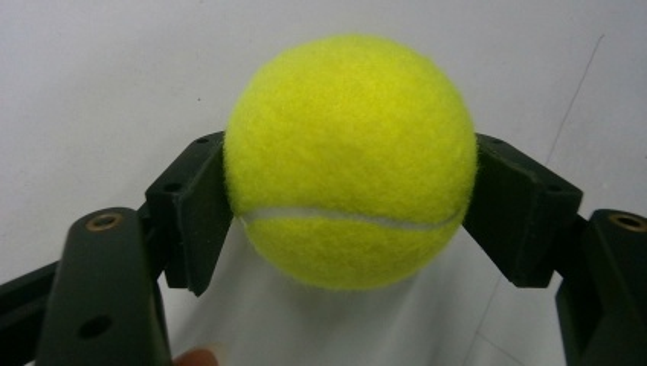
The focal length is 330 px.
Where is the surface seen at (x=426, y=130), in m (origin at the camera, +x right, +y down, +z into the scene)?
(0.024, -0.012, 0.075)

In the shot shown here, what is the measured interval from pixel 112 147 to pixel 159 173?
2.0cm

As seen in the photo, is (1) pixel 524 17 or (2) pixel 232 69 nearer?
(2) pixel 232 69

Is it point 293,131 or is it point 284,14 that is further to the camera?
point 284,14

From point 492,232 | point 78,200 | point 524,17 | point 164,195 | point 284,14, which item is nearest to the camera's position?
point 164,195

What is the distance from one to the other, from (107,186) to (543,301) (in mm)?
169

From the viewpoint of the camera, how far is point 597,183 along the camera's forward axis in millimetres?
154

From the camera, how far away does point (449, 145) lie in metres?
0.078

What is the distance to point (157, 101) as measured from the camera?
13.2 centimetres

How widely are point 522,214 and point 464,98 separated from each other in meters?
0.095

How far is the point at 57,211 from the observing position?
11.0 centimetres

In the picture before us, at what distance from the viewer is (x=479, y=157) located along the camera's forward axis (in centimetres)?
9.8

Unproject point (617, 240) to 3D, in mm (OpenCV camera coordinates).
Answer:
(58, 11, 65)

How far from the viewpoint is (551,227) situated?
7.7cm

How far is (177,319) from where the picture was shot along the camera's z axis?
0.104 meters

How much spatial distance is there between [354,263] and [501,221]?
0.043 m

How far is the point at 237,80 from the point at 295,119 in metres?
0.079

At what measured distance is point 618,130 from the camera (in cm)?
16.8

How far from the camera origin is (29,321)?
0.062 meters

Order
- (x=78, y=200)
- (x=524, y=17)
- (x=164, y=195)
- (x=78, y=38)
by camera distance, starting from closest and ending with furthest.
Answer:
(x=164, y=195), (x=78, y=200), (x=78, y=38), (x=524, y=17)

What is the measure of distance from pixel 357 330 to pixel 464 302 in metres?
0.043

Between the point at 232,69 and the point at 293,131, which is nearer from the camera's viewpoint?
the point at 293,131

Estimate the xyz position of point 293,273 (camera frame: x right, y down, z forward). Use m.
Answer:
(-0.007, 0.024, 0.085)
